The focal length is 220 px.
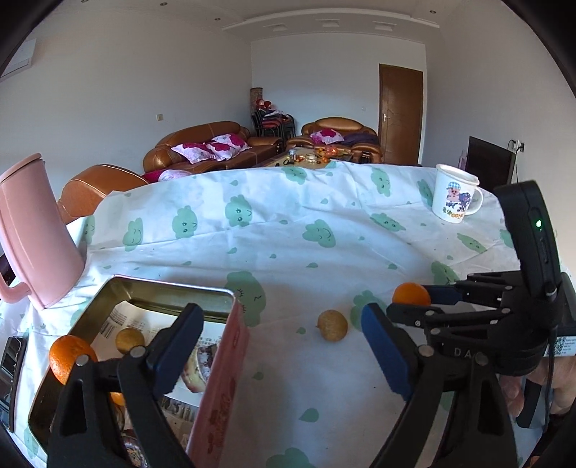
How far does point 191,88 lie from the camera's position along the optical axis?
241.9 centimetres

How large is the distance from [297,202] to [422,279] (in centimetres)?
23.4

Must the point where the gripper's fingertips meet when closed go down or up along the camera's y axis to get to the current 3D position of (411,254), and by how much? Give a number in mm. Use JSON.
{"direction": "up", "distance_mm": 25}

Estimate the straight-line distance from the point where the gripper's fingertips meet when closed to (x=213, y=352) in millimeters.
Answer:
59

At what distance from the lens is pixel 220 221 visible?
34.0 centimetres

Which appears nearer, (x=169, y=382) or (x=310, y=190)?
(x=169, y=382)

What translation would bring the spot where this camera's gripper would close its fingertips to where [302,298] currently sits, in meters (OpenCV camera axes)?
(0.021, 0.016, 0.083)

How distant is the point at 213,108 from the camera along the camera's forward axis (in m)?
2.959

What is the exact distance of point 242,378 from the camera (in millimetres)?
145

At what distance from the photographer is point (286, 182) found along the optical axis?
36.8 centimetres

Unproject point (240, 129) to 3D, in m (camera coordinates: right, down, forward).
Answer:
(-0.697, -1.965, 3.271)

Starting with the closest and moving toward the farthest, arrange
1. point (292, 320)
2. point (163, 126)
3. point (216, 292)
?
point (216, 292)
point (292, 320)
point (163, 126)

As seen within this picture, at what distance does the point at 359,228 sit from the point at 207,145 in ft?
8.505

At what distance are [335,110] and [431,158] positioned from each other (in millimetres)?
2005

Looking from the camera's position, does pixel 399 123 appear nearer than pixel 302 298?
No

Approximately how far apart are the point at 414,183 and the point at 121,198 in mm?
593

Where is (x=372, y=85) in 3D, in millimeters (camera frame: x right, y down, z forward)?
(1677, -2987, 3033)

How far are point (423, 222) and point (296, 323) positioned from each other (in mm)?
301

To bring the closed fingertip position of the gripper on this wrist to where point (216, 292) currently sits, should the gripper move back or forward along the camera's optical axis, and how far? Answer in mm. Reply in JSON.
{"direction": "forward", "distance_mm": 32}

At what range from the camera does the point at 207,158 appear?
7.141 feet

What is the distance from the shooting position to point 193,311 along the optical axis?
9.9 cm

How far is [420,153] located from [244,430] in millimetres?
4717

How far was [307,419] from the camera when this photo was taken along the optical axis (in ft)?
0.382

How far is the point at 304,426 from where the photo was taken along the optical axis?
0.112 metres

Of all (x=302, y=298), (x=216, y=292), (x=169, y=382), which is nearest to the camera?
(x=169, y=382)

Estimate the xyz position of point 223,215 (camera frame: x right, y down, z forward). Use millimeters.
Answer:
(-94, -51, 346)

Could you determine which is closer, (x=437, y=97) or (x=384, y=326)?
(x=384, y=326)
